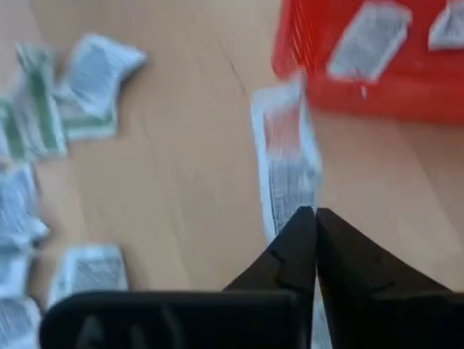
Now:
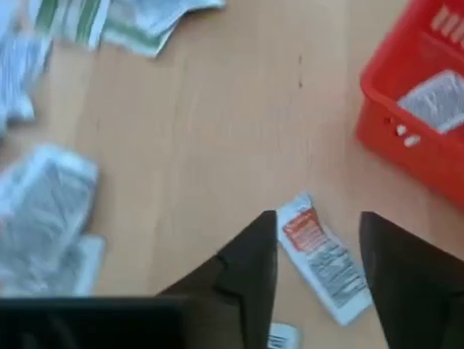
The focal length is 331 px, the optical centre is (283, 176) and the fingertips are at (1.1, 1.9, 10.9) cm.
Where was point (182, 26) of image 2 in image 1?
[124, 94]
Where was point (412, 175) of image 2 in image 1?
[376, 116]
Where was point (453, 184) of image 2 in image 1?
[411, 109]
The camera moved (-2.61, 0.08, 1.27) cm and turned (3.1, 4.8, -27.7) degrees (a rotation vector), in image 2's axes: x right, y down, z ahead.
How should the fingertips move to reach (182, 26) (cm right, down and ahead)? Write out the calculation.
In image 1: (124, 94)
Lens distortion: small
Without the rotation = (124, 94) rotated by (-3.1, -4.8, 27.7) degrees = (147, 37)
Parallax in x = 147 - 182 = -35 px
Pixels from centre = 147 - 283 = -136 px
Depth = (focal length * move right - pixels from centre * move ahead) / parallax = (331 * (-2.61) - (-136) * 1.27) / (-35) = (-863.91 - (-172.72)) / (-35) = -691.19 / (-35) = 19.7 cm
Right of the camera = (x - centre x) * depth / focal length = (182 - 283) * 19.7 / 331 = -6.0 cm
Down from the camera = (y - centre y) * depth / focal length = (26 - 176) * 19.7 / 331 = -8.9 cm
Offset = (right, down, depth) - fingertips = (-6.0, -8.9, 19.7) - (1.1, 1.9, 10.9) = (-7.1, -10.8, 8.8) cm
Between the fingers? no
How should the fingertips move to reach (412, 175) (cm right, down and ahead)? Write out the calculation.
In image 1: (376, 116)
Lens distortion: small
Without the rotation = (376, 116) rotated by (-3.1, -4.8, 27.7) degrees = (360, 177)
Parallax in x = 360 - 412 = -52 px
Pixels from centre = 360 - 283 = 77 px
Depth = (focal length * move right - pixels from centre * move ahead) / parallax = (331 * (-2.61) - 77 * 1.27) / (-52) = (-863.91 - 97.79) / (-52) = -961.7 / (-52) = 18.5 cm
Right of the camera = (x - centre x) * depth / focal length = (412 - 283) * 18.5 / 331 = 7.2 cm
Down from the camera = (y - centre y) * depth / focal length = (175 - 176) * 18.5 / 331 = -0.1 cm
Offset = (right, down, depth) - fingertips = (7.2, -0.1, 18.5) - (1.1, 1.9, 10.9) = (6.1, -2.0, 7.6) cm
Between the fingers? no
